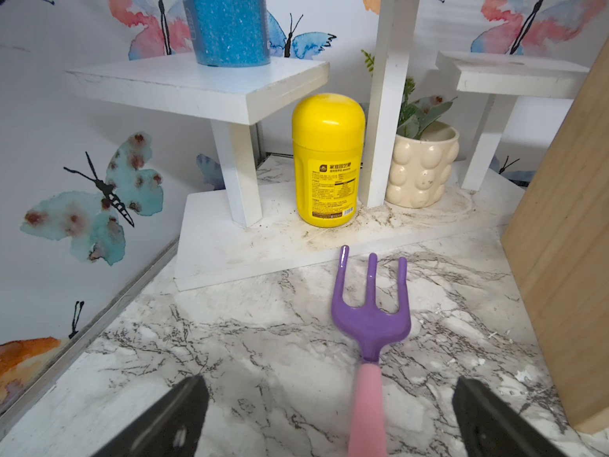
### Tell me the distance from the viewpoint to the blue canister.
about 205 mm

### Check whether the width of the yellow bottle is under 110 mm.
yes

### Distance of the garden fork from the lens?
about 243 mm

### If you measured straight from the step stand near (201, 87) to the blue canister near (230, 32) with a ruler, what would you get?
about 74 mm

